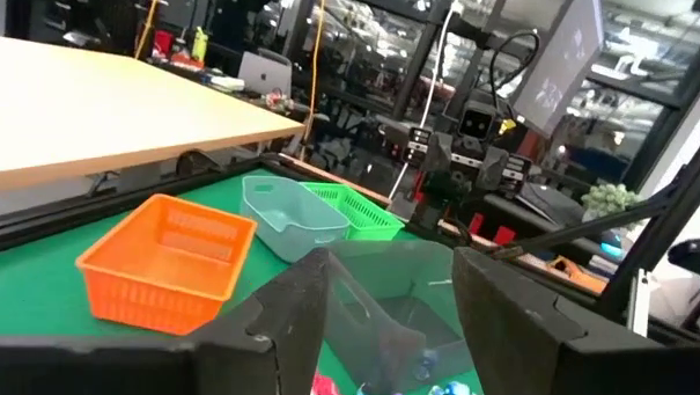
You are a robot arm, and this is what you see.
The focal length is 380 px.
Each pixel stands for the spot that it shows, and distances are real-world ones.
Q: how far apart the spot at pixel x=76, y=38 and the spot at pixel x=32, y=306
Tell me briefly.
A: Best guess: 2.44 m.
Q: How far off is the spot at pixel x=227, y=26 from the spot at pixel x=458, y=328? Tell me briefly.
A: Best guess: 3.62 m.
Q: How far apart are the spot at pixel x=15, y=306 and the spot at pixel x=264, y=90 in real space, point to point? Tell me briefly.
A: Estimated: 2.24 m.
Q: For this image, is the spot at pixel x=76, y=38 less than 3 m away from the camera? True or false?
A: True
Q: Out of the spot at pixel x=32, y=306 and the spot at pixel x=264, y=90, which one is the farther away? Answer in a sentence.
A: The farther one is the spot at pixel x=264, y=90.
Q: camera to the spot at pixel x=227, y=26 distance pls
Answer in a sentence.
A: The spot at pixel x=227, y=26 sits about 3.38 m away.
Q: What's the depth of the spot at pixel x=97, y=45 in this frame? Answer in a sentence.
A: It's 2.05 m away.
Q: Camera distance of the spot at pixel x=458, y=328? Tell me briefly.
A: Roughly 0.46 m from the viewpoint.
